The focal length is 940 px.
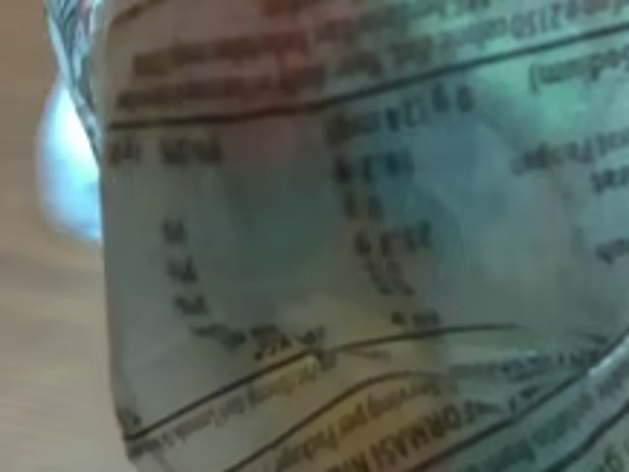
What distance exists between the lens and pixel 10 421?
328mm

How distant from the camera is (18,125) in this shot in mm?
376

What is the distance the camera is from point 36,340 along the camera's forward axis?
1.116 ft

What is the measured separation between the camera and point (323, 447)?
0.061 m
